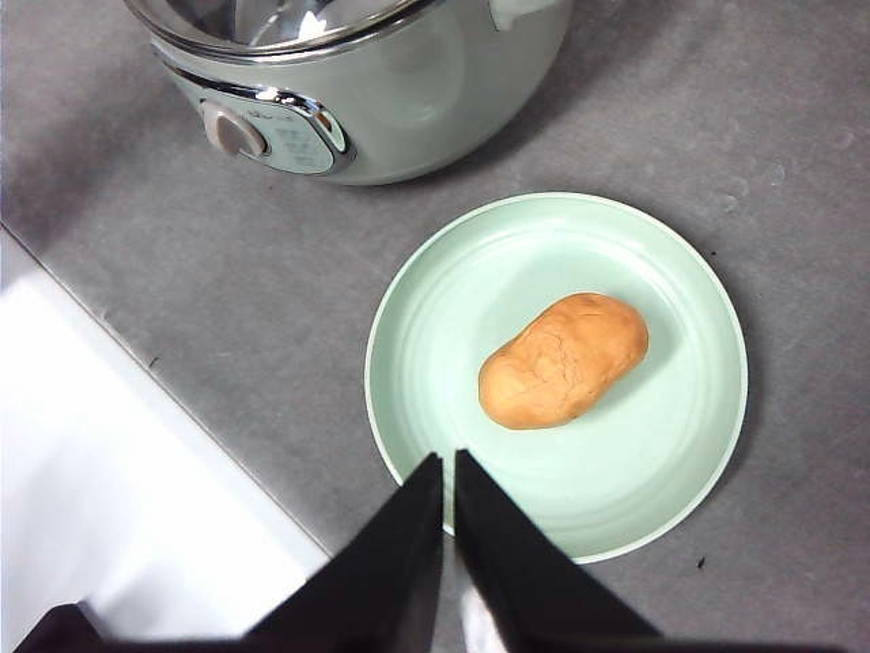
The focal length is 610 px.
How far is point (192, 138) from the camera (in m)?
0.453
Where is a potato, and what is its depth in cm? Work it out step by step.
Location: (564, 359)
Endpoints: (494, 420), (631, 306)
Size in pixels = sqrt((631 - 494)^2 + (420 - 306)^2) = 178 px
Physical size: about 8.9 cm
Distance from the camera = focal length * physical size / size in pixels = 610 * 8.9 / 178 = 30.5 cm
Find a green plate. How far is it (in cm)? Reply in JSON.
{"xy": [680, 272], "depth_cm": 33.3}
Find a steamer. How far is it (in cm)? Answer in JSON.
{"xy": [409, 110], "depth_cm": 32.0}
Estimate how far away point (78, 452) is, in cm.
40.3
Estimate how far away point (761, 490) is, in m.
0.313
